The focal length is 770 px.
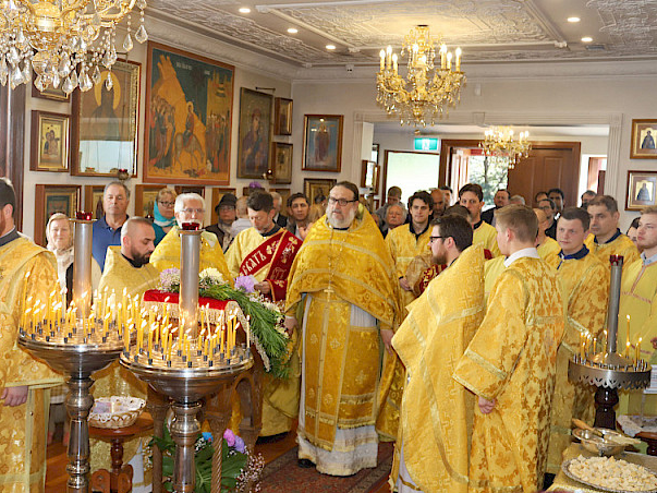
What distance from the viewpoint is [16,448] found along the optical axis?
404cm

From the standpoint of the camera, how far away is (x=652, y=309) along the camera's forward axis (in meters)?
5.67

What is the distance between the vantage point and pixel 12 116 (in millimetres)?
7171

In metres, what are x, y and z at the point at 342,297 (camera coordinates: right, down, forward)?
(0.10, 0.38, 5.75)

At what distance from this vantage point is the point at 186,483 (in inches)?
122

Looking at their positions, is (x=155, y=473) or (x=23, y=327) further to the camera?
(x=155, y=473)

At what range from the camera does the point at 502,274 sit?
14.5 feet

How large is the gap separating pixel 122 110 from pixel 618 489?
714 centimetres

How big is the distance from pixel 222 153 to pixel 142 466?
6.56 metres

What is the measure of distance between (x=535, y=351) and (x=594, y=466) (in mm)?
1095

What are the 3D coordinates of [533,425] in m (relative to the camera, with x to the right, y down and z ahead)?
(1.19, 1.04, 4.50)

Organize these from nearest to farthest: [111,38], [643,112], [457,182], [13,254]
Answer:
[13,254] < [111,38] < [643,112] < [457,182]

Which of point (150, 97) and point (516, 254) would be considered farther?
point (150, 97)

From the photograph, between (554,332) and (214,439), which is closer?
(214,439)

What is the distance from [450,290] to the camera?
463 cm

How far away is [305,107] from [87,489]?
1007cm

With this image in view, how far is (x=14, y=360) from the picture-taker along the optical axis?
4.01 meters

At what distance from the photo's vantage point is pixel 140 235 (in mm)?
4987

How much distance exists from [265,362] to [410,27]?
20.6 ft

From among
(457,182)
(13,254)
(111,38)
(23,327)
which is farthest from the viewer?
(457,182)

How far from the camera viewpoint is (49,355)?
10.5 feet

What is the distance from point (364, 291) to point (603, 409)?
199 centimetres

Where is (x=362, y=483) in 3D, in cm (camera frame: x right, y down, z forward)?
(25, 176, 569)
